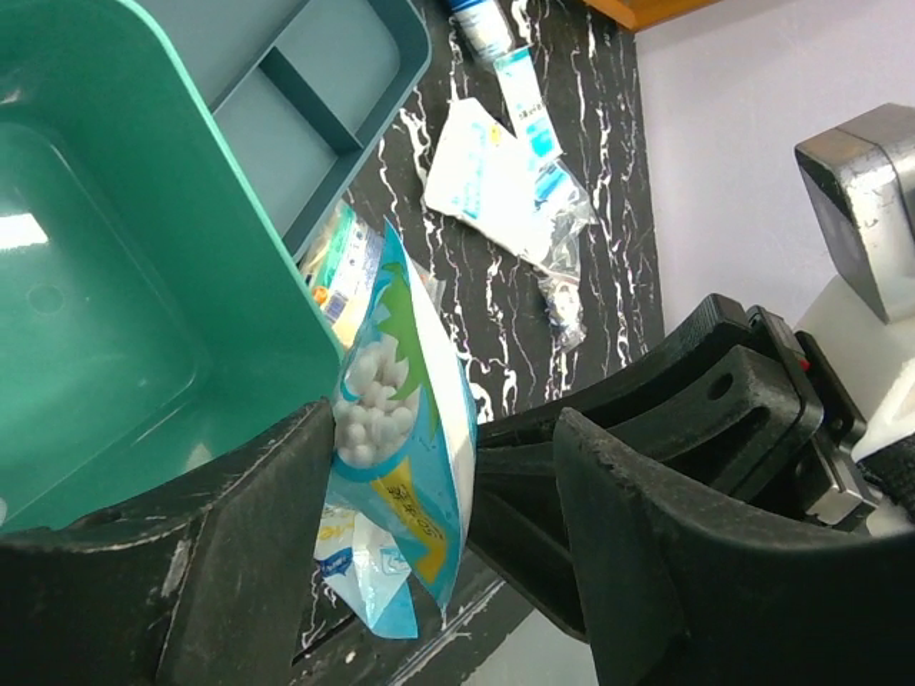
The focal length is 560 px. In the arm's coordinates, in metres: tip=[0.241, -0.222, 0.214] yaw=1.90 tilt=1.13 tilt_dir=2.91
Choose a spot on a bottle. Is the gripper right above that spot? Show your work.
Bottle: at (501, 42)
Where the gripper would land: (156, 383)
Offset right in the image ≈ 0.242 m
Offset up in the image ≈ 0.261 m
Image right, in the arm's axes = (cos(yaw), sin(yaw)) = (cos(1.90), sin(1.90)) = (-0.323, 0.946)
Image up, in the arm's axes = (-sin(yaw), cos(yaw)) = (-0.946, -0.323)
Move = offset right × image right + offset up × image up = 0.242 × (-0.323, 0.946) + 0.261 × (-0.946, -0.323) = (-0.325, 0.145) m
New position = tip + move = (0.241, -0.222) + (-0.325, 0.145) = (-0.084, -0.077) m
Length of the move = √((-0.325)² + 0.145²) = 0.356 m
Lined up (within 0.02 m)? 0.356 ≥ 0.02, so no
